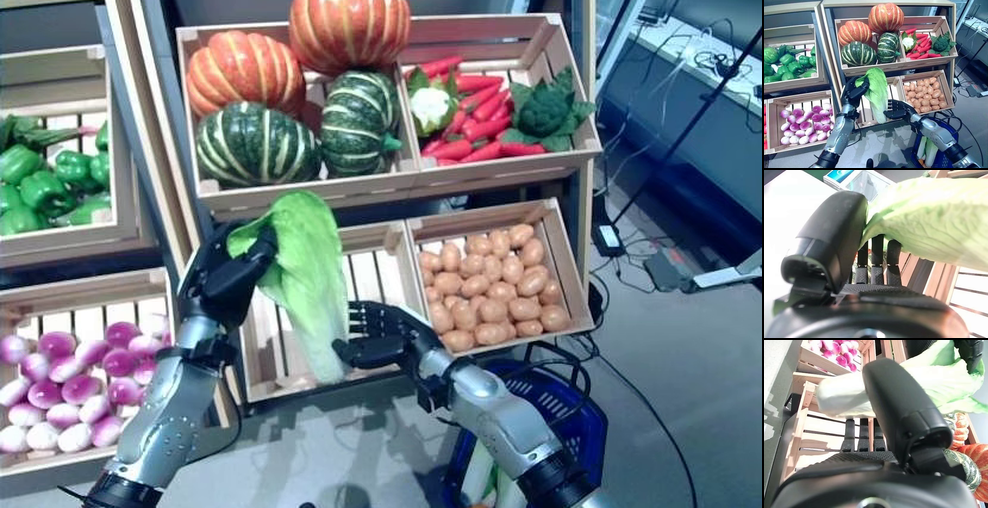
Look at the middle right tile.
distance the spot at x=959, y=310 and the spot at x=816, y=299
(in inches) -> 21.1 in
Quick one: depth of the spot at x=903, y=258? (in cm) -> 38.7 cm
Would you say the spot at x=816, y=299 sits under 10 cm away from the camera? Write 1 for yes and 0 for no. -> 1
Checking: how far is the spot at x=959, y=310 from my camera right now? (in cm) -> 38.8 cm
